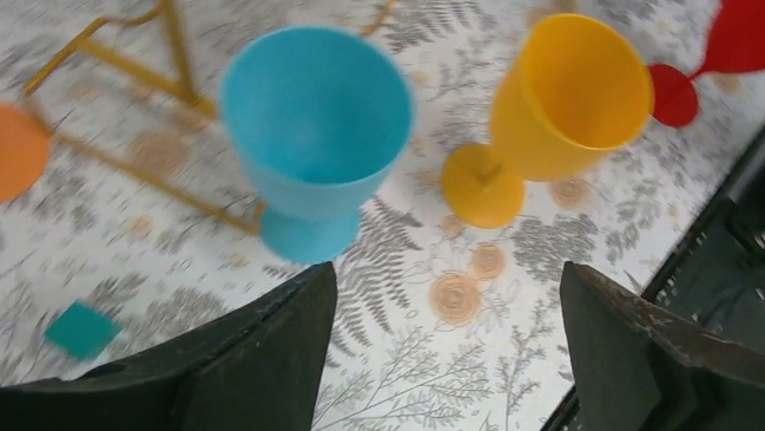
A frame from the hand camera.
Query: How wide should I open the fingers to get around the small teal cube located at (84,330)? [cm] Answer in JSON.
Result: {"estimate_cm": 3}
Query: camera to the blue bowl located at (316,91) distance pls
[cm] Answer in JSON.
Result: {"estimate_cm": 27}
